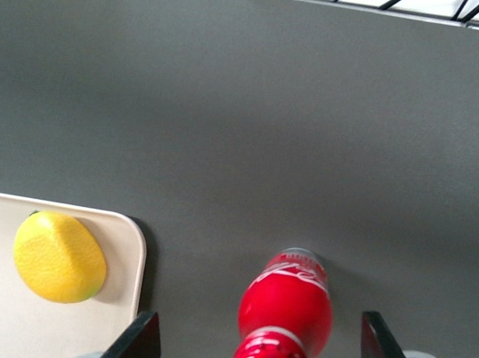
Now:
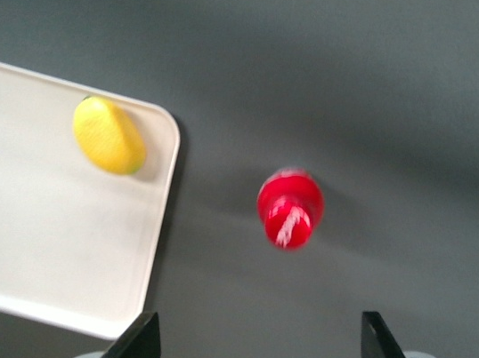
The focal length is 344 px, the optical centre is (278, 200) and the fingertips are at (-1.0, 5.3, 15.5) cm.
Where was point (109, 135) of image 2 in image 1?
[53, 258]
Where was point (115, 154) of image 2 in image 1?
[61, 279]
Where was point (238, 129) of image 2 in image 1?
[215, 226]
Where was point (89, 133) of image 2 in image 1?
[29, 258]
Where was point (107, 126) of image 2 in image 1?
[51, 247]
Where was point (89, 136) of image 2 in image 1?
[29, 261]
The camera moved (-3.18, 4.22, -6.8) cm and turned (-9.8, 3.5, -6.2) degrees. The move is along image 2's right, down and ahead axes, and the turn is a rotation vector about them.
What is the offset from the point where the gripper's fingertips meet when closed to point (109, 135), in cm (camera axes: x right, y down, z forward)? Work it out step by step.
Match in image 1: (53, 258)
Lens distortion: small
Corrected for the turn = (53, 258) rotated by (9.8, -3.5, 6.2) degrees = (22, 173)
Parallax in x = 22 − 109 = -87 px
Pixels from centre = 22 − 278 = -256 px
Depth = (focal length × move right − pixels from centre × move ahead) ÷ parallax = (344 × (-3.18) − (-256) × (-6.8)) ÷ (-87) = (-1093.92 − 1740.8) ÷ (-87) = -2834.72 ÷ (-87) = 32.6 cm
Right of the camera = (x − centre x) × depth ÷ focal length = (109 − 278) × 32.6 ÷ 344 = -16.0 cm
Down from the camera = (y − centre y) × depth ÷ focal length = (135 − 200) × 32.6 ÷ 344 = -6.2 cm
From the fingertips = (right, down, depth) − fingertips = (-16.0, -6.2, 32.6) − (-1.0, 5.3, 15.5) = (-15.0, -11.5, 17.1) cm
Would closing now pinch that exact spot? no
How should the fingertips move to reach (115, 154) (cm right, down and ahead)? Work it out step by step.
Match in image 1: (61, 279)
Lens distortion: small
Corrected for the turn = (61, 279) rotated by (9.8, -3.5, 6.2) degrees = (31, 196)
Parallax in x = 31 − 115 = -84 px
Pixels from centre = 31 − 278 = -247 px
Depth = (focal length × move right − pixels from centre × move ahead) ÷ parallax = (344 × (-3.18) − (-247) × (-6.8)) ÷ (-84) = (-1093.92 − 1679.6) ÷ (-84) = -2773.52 ÷ (-84) = 33.0 cm
Right of the camera ≈ -15.8 cm
Down from the camera ≈ -4.5 cm
From the fingertips = (right, down, depth) − fingertips = (-15.8, -4.5, 33.0) − (-1.0, 5.3, 15.5) = (-14.8, -9.8, 17.5) cm
Would closing now pinch that exact spot? no
